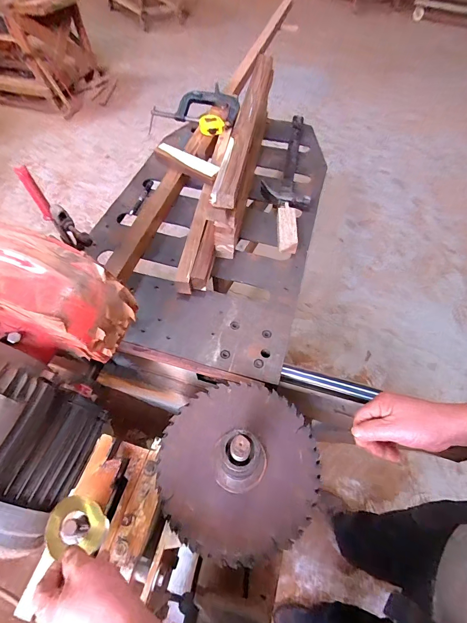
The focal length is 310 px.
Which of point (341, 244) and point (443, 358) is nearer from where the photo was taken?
point (443, 358)

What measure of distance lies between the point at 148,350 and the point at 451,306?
1569 mm

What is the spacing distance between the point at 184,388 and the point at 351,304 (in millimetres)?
1070

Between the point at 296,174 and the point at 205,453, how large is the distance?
0.741 metres

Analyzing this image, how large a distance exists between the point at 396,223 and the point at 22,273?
6.711 feet

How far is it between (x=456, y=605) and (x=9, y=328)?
59.7cm

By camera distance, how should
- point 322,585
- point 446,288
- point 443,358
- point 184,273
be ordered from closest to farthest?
point 184,273
point 322,585
point 443,358
point 446,288

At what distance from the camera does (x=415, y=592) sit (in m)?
0.874

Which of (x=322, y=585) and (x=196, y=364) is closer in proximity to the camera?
(x=196, y=364)

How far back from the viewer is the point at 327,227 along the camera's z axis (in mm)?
1774

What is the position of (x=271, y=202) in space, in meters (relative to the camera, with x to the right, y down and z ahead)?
(0.096, -0.280, 0.802)

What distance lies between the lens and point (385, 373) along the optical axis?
135.2 cm

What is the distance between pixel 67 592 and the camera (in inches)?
11.99

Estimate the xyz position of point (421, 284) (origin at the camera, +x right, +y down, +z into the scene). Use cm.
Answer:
(99.0, -14.0, 164.7)

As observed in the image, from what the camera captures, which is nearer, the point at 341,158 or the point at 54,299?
the point at 54,299

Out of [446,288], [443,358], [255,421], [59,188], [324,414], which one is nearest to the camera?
[255,421]

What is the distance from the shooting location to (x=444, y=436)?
36.0 centimetres

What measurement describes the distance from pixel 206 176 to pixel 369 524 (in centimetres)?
113.0

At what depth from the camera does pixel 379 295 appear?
161.3cm

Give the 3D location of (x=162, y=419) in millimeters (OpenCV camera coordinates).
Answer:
(-222, 334, 972)

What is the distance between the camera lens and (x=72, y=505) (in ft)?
1.323

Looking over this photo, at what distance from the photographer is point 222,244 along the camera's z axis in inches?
25.89

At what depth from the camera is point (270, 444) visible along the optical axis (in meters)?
0.482
